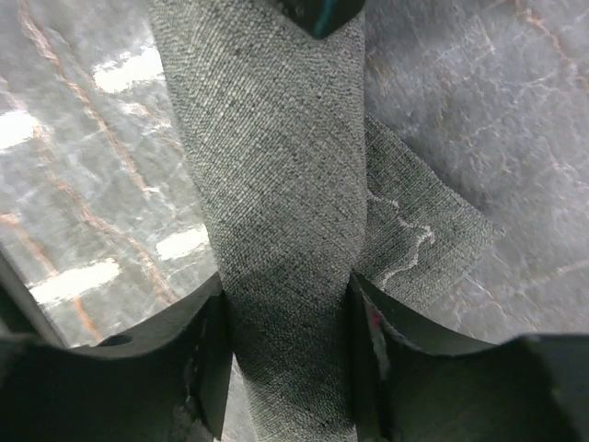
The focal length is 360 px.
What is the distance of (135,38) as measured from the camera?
0.420 ft

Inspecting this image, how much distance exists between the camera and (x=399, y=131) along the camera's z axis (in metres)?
0.13

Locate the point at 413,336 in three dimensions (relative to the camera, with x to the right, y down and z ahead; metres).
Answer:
(0.026, 0.024, 0.076)

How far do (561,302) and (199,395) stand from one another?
155 mm

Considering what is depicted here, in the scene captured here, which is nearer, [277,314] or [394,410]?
[394,410]

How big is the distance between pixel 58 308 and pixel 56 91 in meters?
0.10

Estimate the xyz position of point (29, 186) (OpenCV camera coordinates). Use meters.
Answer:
(-0.110, -0.015, 0.149)

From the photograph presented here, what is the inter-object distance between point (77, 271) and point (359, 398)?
0.433 feet

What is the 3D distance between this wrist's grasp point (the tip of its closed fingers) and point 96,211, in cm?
8.5

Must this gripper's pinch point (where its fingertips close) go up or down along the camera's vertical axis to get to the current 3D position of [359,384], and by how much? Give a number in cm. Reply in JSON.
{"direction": "down", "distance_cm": 2.8}

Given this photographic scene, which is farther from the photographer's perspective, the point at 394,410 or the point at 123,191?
the point at 123,191

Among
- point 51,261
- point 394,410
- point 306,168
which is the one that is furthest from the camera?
point 51,261

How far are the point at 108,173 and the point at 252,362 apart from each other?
0.309 ft

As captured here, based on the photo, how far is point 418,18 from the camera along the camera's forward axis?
0.12 metres

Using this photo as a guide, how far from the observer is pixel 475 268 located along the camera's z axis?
150 mm

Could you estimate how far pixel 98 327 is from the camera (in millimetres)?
170

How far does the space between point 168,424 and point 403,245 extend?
0.343ft

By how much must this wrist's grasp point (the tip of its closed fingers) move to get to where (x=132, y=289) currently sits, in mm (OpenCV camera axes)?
(-70, 10, 13)

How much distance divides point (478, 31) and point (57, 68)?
5.97 inches

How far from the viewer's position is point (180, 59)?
93 mm

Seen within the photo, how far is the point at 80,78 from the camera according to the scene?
0.13m

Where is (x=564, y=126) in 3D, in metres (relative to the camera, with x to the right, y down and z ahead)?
(0.099, -0.035, 0.130)

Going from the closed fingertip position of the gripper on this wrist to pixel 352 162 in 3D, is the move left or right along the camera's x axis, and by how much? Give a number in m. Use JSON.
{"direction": "right", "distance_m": 0.019}

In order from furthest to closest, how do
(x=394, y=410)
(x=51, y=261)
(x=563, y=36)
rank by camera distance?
(x=51, y=261), (x=563, y=36), (x=394, y=410)

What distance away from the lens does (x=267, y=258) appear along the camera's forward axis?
0.347 feet

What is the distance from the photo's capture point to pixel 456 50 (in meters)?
0.12

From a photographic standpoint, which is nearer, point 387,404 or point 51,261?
point 387,404
